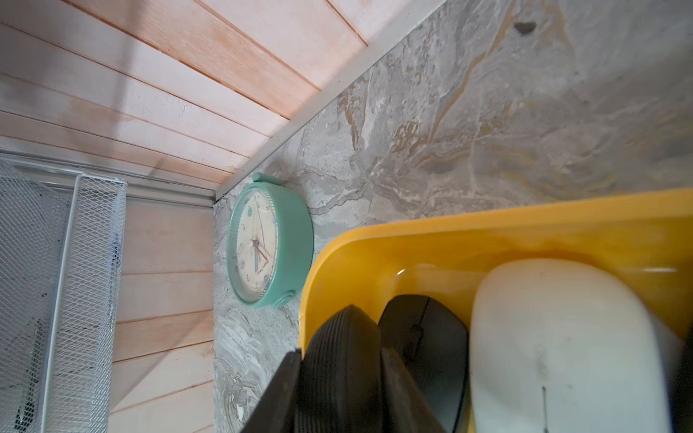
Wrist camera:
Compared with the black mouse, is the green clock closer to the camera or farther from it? farther
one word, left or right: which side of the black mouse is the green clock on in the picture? left
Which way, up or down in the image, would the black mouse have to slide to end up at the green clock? up
